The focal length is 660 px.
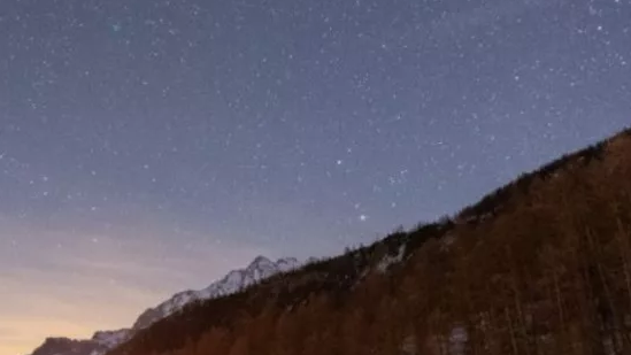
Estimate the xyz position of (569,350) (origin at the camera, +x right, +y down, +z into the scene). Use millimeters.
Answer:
(13024, 9141, 35597)

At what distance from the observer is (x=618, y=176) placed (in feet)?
140

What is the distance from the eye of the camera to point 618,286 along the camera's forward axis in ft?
144

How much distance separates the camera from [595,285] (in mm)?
52142

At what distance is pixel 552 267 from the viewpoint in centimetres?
4187

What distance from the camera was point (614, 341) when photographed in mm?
43842

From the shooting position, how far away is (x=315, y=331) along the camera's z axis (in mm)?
75781

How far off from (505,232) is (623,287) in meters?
8.94

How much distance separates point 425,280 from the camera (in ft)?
206

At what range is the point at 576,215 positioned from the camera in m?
44.9

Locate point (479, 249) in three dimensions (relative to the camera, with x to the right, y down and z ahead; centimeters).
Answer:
(1239, 574, 5256)

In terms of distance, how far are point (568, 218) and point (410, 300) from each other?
1925 centimetres

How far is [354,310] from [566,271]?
33478mm

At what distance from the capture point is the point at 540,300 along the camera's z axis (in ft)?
163

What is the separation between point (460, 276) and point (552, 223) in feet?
28.0

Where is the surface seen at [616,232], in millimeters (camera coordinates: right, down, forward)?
(18216, 3595, 43261)

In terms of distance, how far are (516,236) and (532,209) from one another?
7.36ft
